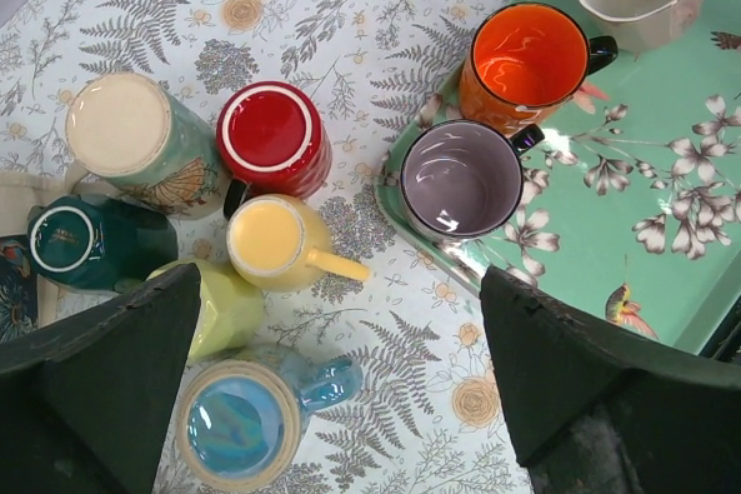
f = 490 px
Input: In this frame rotated by 180 degrees, is the teal mug at column 89, row 240 to the right or left of the grey-purple mug at column 461, row 183?
Output: Right
Input: Viewing this photo on a small screen that starts at the top and scrolls down, which of the teal mug at column 89, row 240 or the blue mug at column 245, row 412 comes into view last?
Output: The blue mug
Input: If the photo were cut vertically halfway between the butterfly-patterned mug at column 131, row 136 and the grey-purple mug at column 461, row 183, would the butterfly-patterned mug at column 131, row 136 be on the left or right piece?
Output: Left
Input: Tapping the teal mug at column 89, row 240 on its left side as the camera sees it: will that move the teal mug at column 89, row 240 away from the blue mug at column 245, row 412?
Output: No
Input: Suppose someone nudged the blue mug at column 245, row 412 closer to the gripper. In the camera's view, would it shift left or right?
Output: Right
Input: Viewing this image upside down (turned, not mirrored), which side of the orange mug at column 531, row 58 is the butterfly-patterned mug at column 131, row 136 on, right or left?
Output: Right
